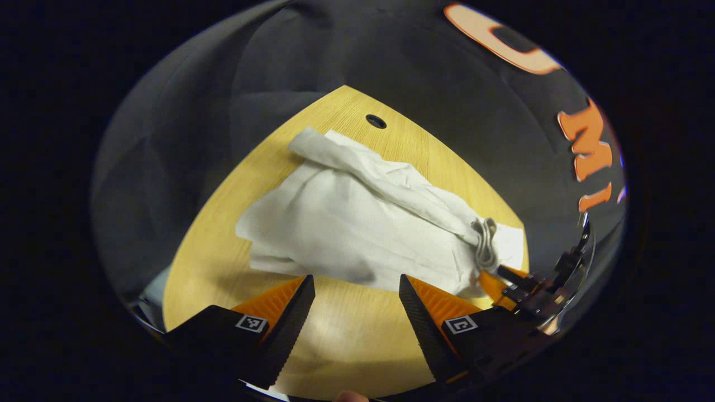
<question>How far apart, point to point, are point (x=294, y=142) and point (x=263, y=106), in mm? No need to be exact. Don't use digits.</question>
<answer>Three hundred forty-five millimetres</answer>
<question>depth from camera for point (x=357, y=278)
In mm, please. No need to be exact. Don't use digits.</question>
<answer>One hundred seventy-four millimetres</answer>
<question>What distance is point (x=424, y=329) from the camera at, in mm? No need to be exact. Don't use digits.</question>
<answer>Seventy-three millimetres</answer>
<question>what's the real distance point (x=242, y=301) to point (x=290, y=92)
In mm, please. No need to be exact. Don't use digits.</question>
<answer>Five hundred twenty-nine millimetres</answer>
<question>Let me know the depth of point (x=242, y=301). In mm, please. No need to be exact. Don't use digits.</question>
<answer>One hundred twenty-three millimetres</answer>
<question>I need the actual distance from point (x=357, y=278) to point (x=243, y=167), not the on-screen one. In mm, please. No need to be exact. Don't use digits.</question>
<answer>Two hundred seven millimetres</answer>
<question>depth of point (x=294, y=142)
In mm, please. No need to be exact. Don't use digits.</question>
<answer>One hundred seventy-seven millimetres</answer>
<question>What distance is point (x=263, y=106) from the camera at, in mm? No need to be exact. Don't use digits.</question>
<answer>Three hundred sixty-eight millimetres</answer>
